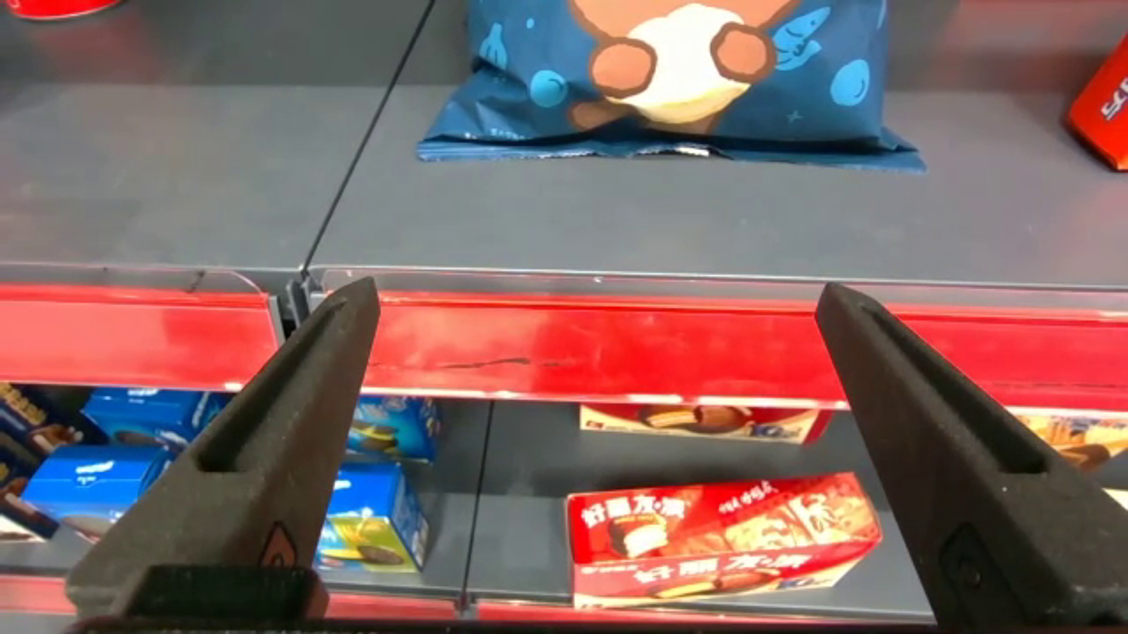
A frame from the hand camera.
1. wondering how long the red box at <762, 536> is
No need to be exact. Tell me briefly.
Somewhere around 25 centimetres.
